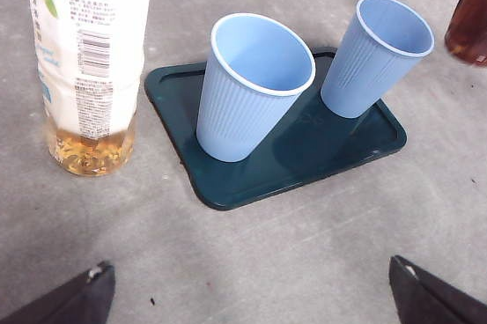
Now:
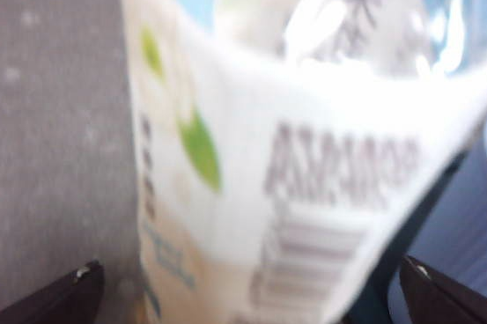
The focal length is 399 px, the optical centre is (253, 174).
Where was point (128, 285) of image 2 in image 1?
[35, 117]
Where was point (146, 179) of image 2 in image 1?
[37, 22]
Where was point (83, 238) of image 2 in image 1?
[2, 90]
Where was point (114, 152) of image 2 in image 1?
[18, 39]
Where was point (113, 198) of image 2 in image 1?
[20, 68]
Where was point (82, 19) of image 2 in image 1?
out of view
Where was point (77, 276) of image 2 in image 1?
on the gripper
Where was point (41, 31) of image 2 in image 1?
out of view
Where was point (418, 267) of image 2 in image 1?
on the gripper
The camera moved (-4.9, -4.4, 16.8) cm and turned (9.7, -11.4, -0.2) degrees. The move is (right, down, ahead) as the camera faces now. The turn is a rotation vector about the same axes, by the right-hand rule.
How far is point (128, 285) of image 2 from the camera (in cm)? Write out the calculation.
In image 1: (35, 117)
Lens distortion: small
Corrected for the turn = (35, 117) rotated by (-9.7, 11.4, 0.2) degrees = (131, 186)
Shift in y = 186 - 285 = -99 px
Pixels from centre = 186 - 174 = 12 px
Depth = (focal length * move down - pixels from centre * move ahead) / shift = (399 * (-4.4) - 12 * 16.8) / (-99) = (-1755.6 - 201.6) / (-99) = -1957.2 / (-99) = 19.8 cm
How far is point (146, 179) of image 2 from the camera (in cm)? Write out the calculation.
In image 1: (37, 22)
Lens distortion: small
Corrected for the turn = (37, 22) rotated by (-9.7, 11.4, 0.2) degrees = (138, 104)
Shift in y = 104 - 179 = -75 px
Pixels from centre = 104 - 174 = -70 px
Depth = (focal length * move down - pixels from centre * move ahead) / shift = (399 * (-4.4) - (-70) * 16.8) / (-75) = (-1755.6 - (-1176)) / (-75) = -579.6 / (-75) = 7.7 cm
